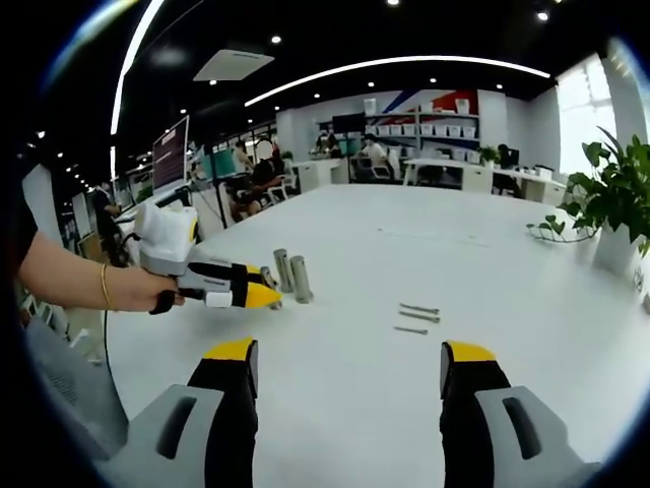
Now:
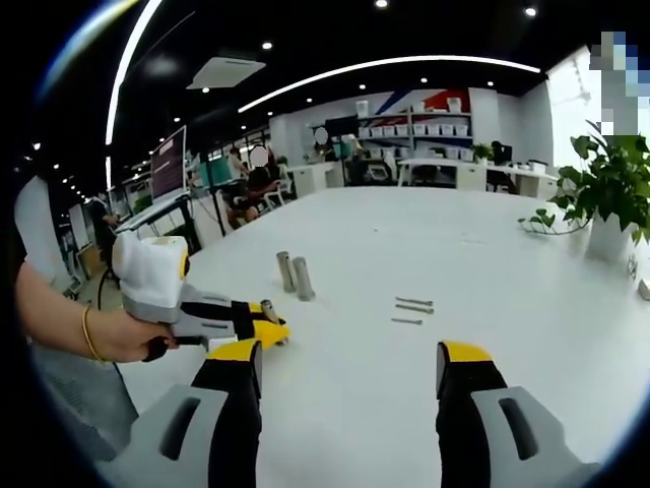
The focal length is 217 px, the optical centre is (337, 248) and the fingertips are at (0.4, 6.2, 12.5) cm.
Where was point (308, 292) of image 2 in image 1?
[306, 293]
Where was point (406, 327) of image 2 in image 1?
[410, 336]
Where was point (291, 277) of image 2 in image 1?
[289, 276]
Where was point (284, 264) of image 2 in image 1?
[282, 263]
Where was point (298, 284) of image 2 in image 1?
[295, 284]
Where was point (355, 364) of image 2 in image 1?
[354, 373]
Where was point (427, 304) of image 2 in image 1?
[432, 312]
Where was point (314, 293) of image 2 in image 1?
[312, 294]
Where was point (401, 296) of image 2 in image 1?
[406, 303]
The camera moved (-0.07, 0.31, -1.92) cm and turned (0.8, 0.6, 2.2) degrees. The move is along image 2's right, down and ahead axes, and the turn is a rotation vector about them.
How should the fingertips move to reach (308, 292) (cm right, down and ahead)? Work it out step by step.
Match in image 1: (306, 293)
Lens distortion: small
Corrected for the turn = (306, 293) rotated by (-0.8, -0.6, -2.2) degrees = (305, 297)
Disparity in y = 297 - 292 = 5 px, too small to triangulate
Depth: about 31.2 cm
Right of the camera: about -4.4 cm
Down from the camera: about 6.4 cm
From the fingertips = (right, down, depth) - fingertips = (-4.4, 6.4, 31.2) - (0.4, 6.2, 12.5) = (-4.8, 0.2, 18.7) cm
Between the fingers? no
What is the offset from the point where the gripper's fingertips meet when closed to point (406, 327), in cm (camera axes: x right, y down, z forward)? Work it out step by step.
Match in image 1: (410, 336)
Lens distortion: small
Corrected for the turn = (410, 336) rotated by (-0.8, -0.6, -2.2) degrees = (411, 336)
Disparity in y = 336 - 327 = 9 px, too small to triangulate
Depth: about 24.2 cm
Right of the camera: about 8.3 cm
Down from the camera: about 9.6 cm
From the fingertips = (right, down, depth) - fingertips = (8.3, 9.6, 24.2) - (0.4, 6.2, 12.5) = (7.9, 3.4, 11.7) cm
Between the fingers? no
